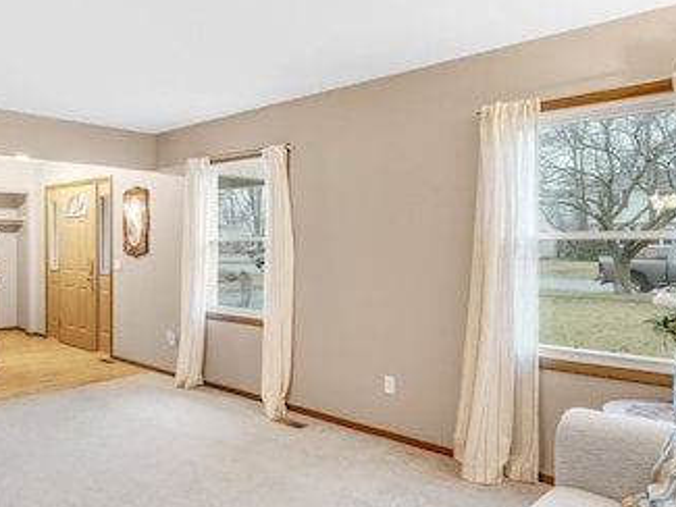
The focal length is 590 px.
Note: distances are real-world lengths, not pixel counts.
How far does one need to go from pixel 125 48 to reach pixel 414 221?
2062 millimetres

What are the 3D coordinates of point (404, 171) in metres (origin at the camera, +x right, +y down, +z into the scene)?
(0.40, -0.54, 3.94)

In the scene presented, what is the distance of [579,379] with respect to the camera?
10.9ft

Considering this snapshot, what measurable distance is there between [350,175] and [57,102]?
7.73 feet

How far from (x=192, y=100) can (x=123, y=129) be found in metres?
1.29

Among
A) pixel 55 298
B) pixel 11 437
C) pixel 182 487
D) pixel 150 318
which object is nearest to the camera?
pixel 182 487

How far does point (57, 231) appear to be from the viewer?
24.2 ft

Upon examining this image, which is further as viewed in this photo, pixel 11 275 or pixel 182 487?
pixel 11 275

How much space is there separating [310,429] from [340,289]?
1012 mm

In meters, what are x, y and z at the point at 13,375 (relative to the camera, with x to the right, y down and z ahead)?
(-3.19, 1.19, 5.35)

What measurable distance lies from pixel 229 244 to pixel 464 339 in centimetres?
252

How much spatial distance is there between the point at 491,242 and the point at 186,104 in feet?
8.57

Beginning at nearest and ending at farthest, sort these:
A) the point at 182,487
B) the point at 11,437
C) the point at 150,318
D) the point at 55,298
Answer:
the point at 182,487 → the point at 11,437 → the point at 150,318 → the point at 55,298

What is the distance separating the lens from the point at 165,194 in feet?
18.8

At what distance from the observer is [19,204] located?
25.7ft

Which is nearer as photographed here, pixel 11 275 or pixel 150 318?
pixel 150 318

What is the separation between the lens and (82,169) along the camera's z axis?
6.76m

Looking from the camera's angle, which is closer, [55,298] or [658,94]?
[658,94]

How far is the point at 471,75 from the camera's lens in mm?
3652

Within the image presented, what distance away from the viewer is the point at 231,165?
5.15m

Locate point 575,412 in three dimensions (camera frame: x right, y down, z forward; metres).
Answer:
(0.83, 0.57, 2.25)

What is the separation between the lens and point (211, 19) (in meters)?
2.88

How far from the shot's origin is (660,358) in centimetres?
322
